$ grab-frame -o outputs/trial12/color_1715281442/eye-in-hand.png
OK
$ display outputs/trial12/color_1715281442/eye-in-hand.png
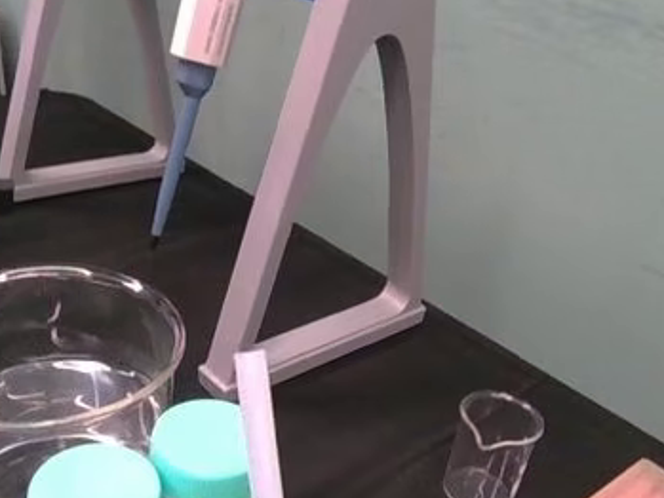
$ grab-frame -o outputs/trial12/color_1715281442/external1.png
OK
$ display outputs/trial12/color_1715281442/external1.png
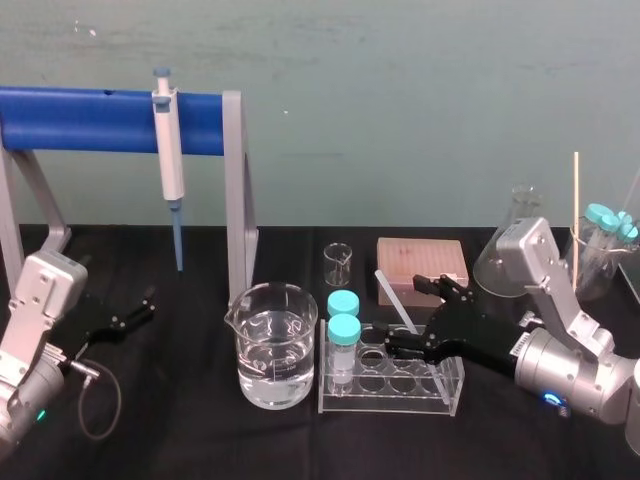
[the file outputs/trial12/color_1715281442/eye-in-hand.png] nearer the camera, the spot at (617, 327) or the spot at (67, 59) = spot at (617, 327)
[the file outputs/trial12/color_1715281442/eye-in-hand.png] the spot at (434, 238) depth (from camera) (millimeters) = 852
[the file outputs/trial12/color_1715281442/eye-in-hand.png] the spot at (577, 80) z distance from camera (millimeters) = 689
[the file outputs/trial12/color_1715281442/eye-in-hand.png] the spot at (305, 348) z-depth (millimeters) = 432
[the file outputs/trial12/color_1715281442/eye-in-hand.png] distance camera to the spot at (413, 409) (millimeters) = 422
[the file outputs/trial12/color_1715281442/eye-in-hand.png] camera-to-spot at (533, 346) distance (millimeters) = 796
